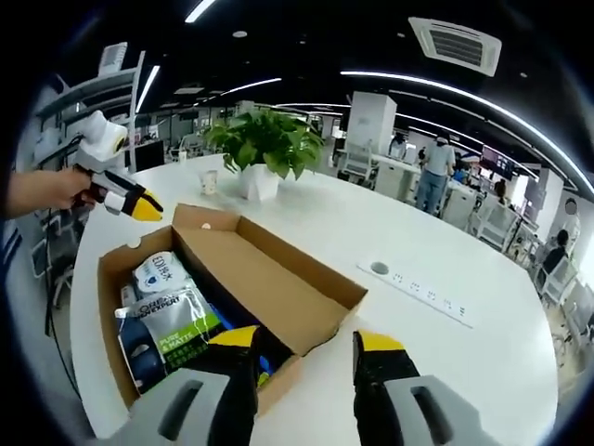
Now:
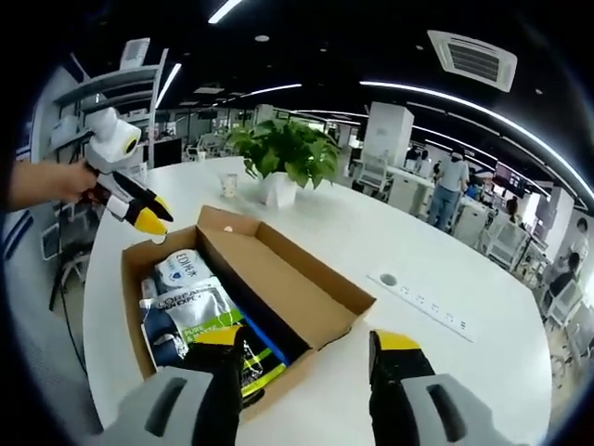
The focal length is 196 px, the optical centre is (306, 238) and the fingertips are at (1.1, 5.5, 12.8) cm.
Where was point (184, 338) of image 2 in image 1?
[159, 348]
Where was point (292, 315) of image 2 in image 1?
[273, 316]
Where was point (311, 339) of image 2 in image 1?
[294, 344]
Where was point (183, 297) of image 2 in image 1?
[158, 303]
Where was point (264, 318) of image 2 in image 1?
[242, 321]
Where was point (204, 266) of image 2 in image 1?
[180, 267]
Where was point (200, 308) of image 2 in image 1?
[175, 313]
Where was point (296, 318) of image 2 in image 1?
[277, 319]
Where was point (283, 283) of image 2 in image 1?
[264, 280]
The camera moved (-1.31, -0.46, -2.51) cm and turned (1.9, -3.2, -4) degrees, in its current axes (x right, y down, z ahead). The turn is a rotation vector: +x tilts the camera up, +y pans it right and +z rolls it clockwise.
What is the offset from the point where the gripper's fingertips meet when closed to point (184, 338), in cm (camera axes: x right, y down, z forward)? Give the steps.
In image 1: (159, 348)
Lens distortion: too large to triangulate
Depth ≈ 15.6 cm
Right of the camera ≈ -12.6 cm
Down from the camera ≈ 10.4 cm
Offset = (right, down, depth) − fingertips = (-12.6, 10.4, 15.6) − (1.1, 5.5, 12.8) = (-13.7, 4.9, 2.8) cm
Between the fingers? no
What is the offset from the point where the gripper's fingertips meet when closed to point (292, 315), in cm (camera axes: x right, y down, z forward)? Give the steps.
In image 1: (273, 316)
Lens distortion: too large to triangulate
Depth ≈ 20.7 cm
Right of the camera ≈ -1.5 cm
Down from the camera ≈ 8.6 cm
Offset = (right, down, depth) − fingertips = (-1.5, 8.6, 20.7) − (1.1, 5.5, 12.8) = (-2.6, 3.1, 7.9) cm
Between the fingers? no
